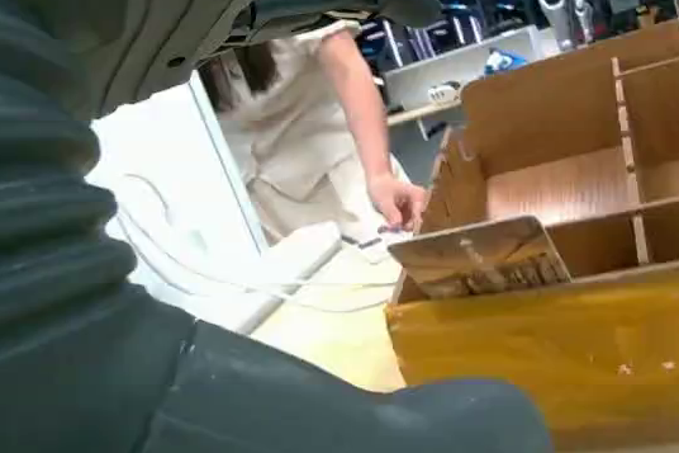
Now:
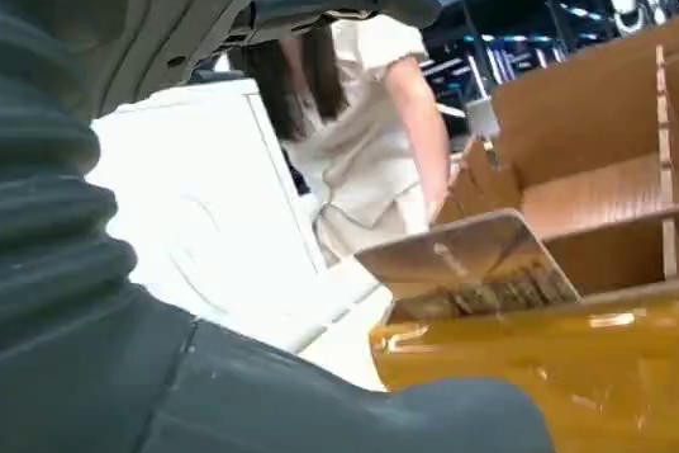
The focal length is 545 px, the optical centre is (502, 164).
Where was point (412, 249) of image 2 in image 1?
[440, 242]
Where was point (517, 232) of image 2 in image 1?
[533, 230]
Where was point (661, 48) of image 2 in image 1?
[617, 60]
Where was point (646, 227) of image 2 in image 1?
[617, 220]
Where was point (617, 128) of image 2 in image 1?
[574, 126]
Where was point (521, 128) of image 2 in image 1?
[487, 123]
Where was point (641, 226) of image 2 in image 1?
[613, 219]
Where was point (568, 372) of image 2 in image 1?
[560, 337]
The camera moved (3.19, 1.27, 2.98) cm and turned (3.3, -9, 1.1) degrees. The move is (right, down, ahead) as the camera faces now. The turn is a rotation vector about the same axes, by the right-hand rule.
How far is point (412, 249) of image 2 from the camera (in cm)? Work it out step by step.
In image 1: (440, 242)
Lens distortion: small
Corrected for the turn = (440, 242) rotated by (-3.3, 9, -1.1) degrees = (528, 274)
Disparity in x = 528 - 412 = 116 px
Pixels from centre = 528 - 502 = 26 px
Depth = (focal length × move right - pixels from centre × move ahead) / disparity = (545 × 3.19 - 26 × 2.98) / 116 = (1738.55 - 77.48) / 116 = 1661.07 / 116 = 14.3 cm
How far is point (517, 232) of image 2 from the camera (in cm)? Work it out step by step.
In image 1: (533, 230)
Lens distortion: small
Corrected for the turn = (533, 230) rotated by (-3.3, 9, -1.1) degrees = (623, 263)
Disparity in x = 623 - 517 = 106 px
Pixels from centre = 623 - 502 = 121 px
Depth = (focal length × move right - pixels from centre × move ahead) / disparity = (545 × 3.19 - 121 × 2.98) / 106 = (1738.55 - 360.58) / 106 = 1377.97 / 106 = 13.0 cm
